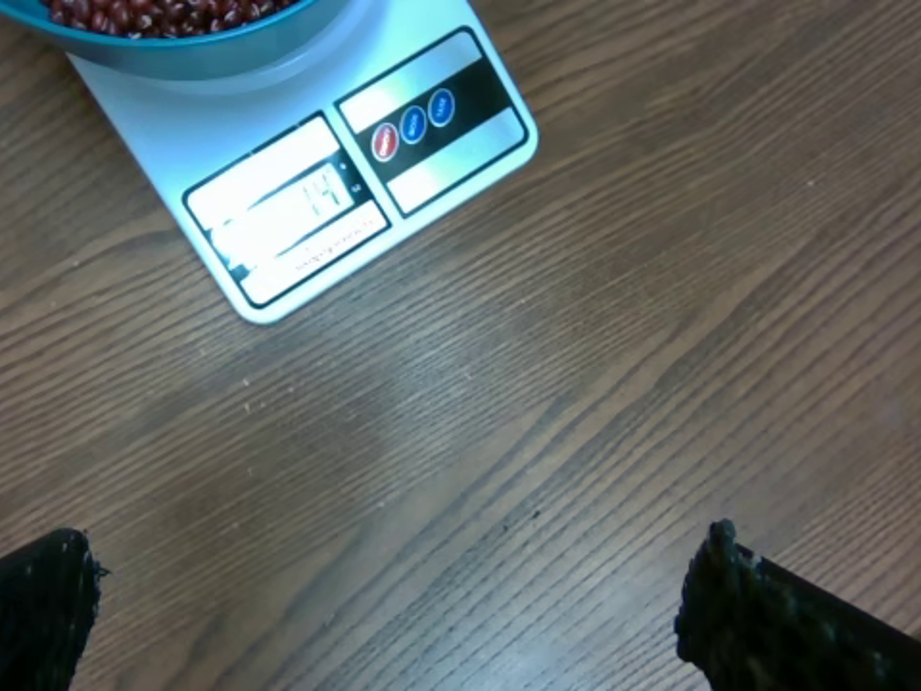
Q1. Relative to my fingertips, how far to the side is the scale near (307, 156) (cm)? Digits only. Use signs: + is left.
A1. 3.8

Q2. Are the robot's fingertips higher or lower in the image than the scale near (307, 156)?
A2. lower

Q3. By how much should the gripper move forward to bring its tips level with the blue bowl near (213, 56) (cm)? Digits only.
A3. 15.1

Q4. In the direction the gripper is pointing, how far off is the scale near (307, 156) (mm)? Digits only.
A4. 195

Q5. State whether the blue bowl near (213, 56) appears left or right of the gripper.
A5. left

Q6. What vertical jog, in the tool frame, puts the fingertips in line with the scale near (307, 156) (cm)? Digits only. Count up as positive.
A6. 3.0

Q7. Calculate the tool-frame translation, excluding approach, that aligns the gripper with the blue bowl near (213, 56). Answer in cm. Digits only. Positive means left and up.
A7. (6.0, 6.8)

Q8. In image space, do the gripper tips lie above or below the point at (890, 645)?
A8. above

